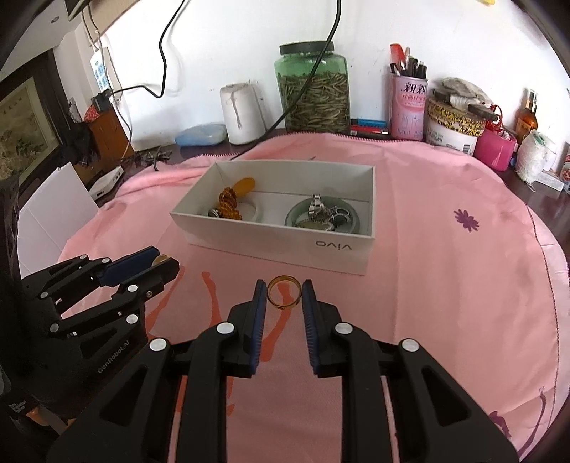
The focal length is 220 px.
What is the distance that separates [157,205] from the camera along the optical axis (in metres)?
0.295

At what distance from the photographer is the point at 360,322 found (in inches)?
5.67

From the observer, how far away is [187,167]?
33.9cm

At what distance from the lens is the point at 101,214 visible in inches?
11.21

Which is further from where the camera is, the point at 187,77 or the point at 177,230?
the point at 187,77

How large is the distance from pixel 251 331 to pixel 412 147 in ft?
1.075

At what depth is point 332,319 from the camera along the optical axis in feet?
0.280

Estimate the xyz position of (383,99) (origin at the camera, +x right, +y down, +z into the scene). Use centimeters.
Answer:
(18.2, -24.3, 31.5)

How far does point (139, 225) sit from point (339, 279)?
28.2 cm

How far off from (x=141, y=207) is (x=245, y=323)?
32.2 cm

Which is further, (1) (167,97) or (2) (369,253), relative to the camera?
(1) (167,97)

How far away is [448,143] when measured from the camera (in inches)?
9.88

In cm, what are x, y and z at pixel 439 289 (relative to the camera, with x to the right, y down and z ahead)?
(12.9, 4.6, 14.4)

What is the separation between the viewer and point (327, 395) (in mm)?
113

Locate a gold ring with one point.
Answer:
(283, 306)

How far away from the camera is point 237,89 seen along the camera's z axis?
1.043ft

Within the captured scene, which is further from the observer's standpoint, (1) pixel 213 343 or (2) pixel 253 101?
(2) pixel 253 101

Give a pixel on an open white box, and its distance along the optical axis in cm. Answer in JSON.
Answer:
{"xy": [285, 246], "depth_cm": 17.2}

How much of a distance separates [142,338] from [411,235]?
0.228 metres
